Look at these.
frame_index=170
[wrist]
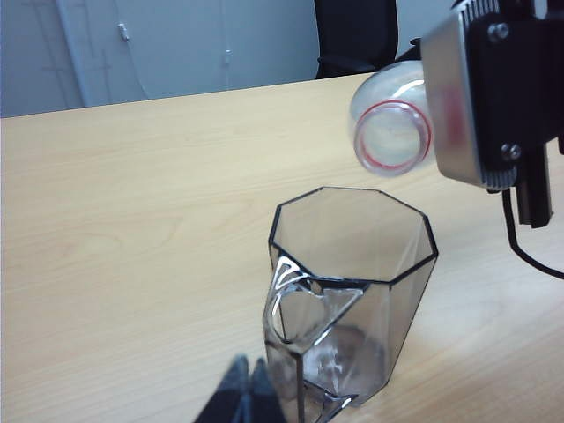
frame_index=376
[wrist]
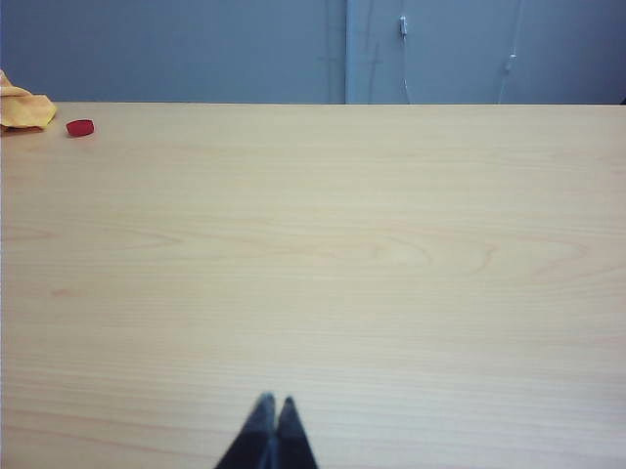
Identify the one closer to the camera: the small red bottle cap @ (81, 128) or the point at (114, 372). Closer: the point at (114, 372)
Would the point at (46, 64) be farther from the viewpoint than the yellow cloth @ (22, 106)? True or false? true
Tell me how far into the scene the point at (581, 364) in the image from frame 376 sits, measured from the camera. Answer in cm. 26.7 cm, roughly.
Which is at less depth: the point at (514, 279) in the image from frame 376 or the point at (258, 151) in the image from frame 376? The point at (514, 279) in the image from frame 376 is closer to the camera.
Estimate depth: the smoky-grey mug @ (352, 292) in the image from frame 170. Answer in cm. Estimated at 16.0 cm.
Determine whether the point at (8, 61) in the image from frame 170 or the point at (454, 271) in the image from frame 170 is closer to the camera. The point at (454, 271) in the image from frame 170 is nearer.
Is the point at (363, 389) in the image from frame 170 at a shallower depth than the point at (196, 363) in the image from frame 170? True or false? true
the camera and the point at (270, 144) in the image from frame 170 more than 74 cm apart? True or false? false
